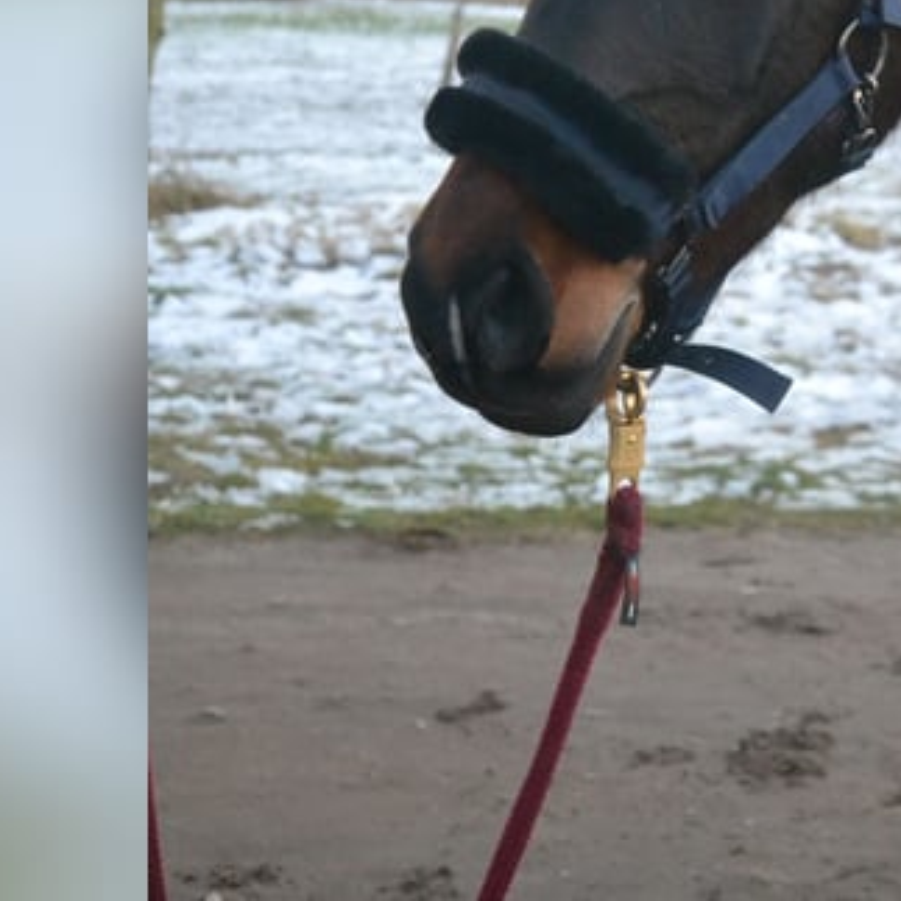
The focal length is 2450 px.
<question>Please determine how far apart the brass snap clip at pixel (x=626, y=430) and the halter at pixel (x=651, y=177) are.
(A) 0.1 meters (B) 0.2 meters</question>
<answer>(B) 0.2 meters</answer>
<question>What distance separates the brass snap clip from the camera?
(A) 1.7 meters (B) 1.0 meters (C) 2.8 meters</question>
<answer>(A) 1.7 meters</answer>
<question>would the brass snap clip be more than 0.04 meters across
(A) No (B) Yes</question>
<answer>(A) No</answer>
